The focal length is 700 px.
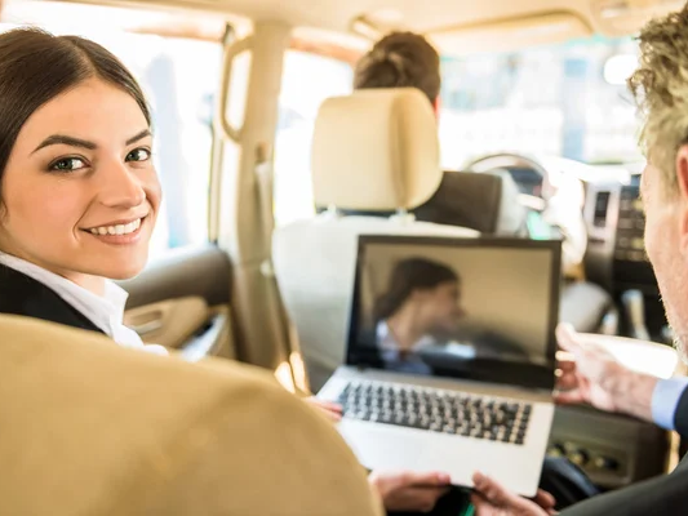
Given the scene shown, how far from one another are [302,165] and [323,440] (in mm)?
2675

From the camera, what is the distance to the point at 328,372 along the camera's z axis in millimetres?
2150

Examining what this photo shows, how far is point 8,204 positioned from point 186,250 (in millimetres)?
1428

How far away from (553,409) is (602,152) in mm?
2918

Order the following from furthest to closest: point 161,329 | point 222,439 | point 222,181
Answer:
point 222,181 > point 161,329 > point 222,439

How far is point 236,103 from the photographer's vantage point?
8.14 ft

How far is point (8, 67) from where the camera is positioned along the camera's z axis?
946mm

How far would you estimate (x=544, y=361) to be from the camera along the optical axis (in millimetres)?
1508

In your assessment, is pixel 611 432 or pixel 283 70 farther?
pixel 283 70

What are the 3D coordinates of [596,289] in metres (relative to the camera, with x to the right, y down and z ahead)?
(1.17, 0.15, 3.26)

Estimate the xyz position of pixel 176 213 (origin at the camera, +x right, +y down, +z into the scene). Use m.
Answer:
(-0.60, -0.16, 2.52)

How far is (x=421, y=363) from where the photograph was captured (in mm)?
1610

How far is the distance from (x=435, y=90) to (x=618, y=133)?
2.18m

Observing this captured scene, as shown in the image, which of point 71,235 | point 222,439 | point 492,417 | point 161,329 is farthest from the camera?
point 161,329

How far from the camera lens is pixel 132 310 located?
2.01 m

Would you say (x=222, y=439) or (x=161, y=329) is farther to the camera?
(x=161, y=329)

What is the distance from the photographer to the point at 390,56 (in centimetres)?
213

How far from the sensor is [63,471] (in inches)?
13.5

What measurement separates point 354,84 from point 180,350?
1009 millimetres

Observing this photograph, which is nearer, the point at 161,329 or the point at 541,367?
the point at 541,367

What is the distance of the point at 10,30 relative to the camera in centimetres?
101

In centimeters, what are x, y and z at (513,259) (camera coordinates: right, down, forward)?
(37, 0, 153)

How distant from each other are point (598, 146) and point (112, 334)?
3.54 metres
